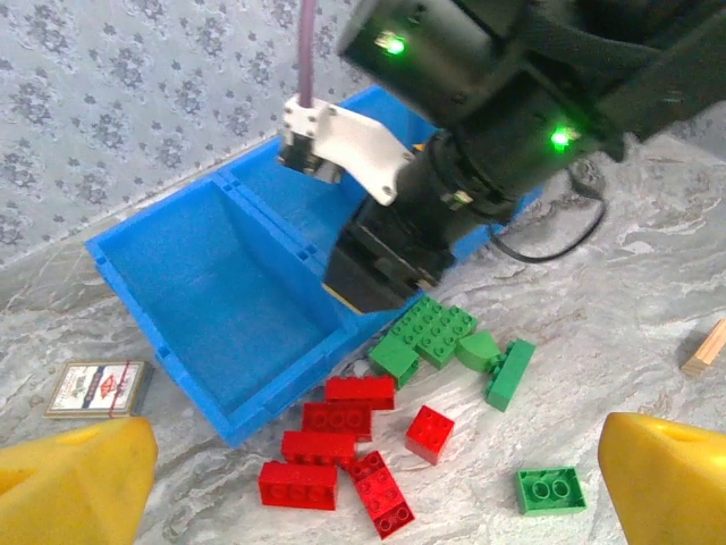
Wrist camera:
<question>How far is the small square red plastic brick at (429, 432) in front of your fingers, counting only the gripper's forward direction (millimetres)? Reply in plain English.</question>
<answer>Projected onto the approach axis, the distance from the fingertips to the small square red plastic brick at (429, 432) comes to 214 millimetres.</answer>
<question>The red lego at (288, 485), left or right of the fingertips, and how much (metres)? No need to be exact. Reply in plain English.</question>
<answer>For the fingers to line up with the red lego at (288, 485), the hand should shift 0.07 metres to the left.</answer>
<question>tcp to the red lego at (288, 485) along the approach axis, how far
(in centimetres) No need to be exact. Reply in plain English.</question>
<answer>Depth-wise, along the approach, the red lego at (288, 485) lies in front of the fingers by 18 centimetres.</answer>
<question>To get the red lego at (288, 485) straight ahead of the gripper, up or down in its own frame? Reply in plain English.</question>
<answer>In the end effector's frame, pointing straight at the red lego at (288, 485) requires the gripper to move down.</answer>
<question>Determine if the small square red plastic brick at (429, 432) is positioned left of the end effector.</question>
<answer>no</answer>
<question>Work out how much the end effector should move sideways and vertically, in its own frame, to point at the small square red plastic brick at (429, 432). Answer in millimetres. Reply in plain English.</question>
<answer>In the gripper's own frame, pointing the fingers straight at the small square red plastic brick at (429, 432) calls for a shift of 48 millimetres to the right and 212 millimetres down.</answer>
